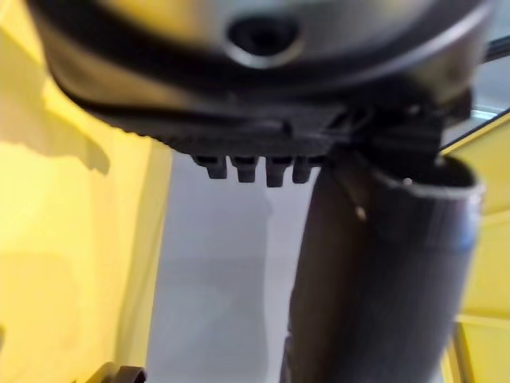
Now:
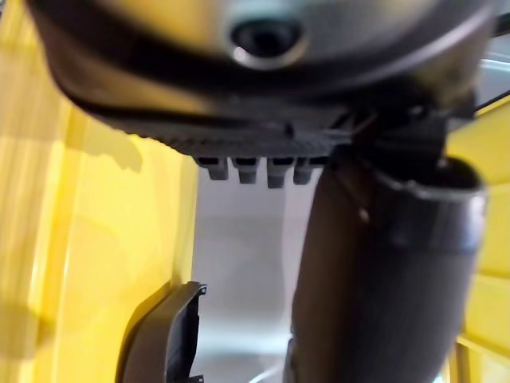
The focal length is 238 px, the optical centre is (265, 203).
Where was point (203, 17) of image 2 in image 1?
moved
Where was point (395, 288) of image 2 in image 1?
on the gripper
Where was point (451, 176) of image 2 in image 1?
on the gripper
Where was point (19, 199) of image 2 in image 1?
out of view
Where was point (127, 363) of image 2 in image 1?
out of view
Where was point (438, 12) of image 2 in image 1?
on the gripper
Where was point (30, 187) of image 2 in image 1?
out of view
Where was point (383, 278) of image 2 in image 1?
on the gripper
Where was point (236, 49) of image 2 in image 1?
moved
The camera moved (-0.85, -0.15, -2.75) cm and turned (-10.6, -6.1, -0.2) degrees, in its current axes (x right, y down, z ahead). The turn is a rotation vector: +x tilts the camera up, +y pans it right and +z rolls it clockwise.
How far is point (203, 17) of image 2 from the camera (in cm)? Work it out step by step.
In image 1: it moved, so can't triangulate
Depth by eye ≈ 3.9 cm
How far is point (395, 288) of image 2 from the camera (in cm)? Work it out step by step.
In image 1: it moves with the camera, so can't triangulate
Depth by eye ≈ 4.2 cm
